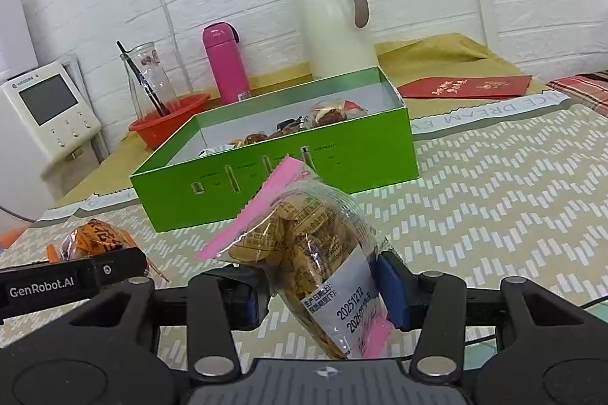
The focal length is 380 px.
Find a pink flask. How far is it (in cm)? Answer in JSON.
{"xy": [220, 38], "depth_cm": 69.7}
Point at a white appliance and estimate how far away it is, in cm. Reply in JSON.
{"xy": [17, 146], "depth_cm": 63.1}
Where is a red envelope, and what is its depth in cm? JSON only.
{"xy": [435, 86], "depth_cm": 58.9}
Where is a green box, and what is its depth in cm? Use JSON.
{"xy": [184, 189], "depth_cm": 34.8}
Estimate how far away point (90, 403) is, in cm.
3.9
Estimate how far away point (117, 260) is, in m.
0.174
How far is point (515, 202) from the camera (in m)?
0.267
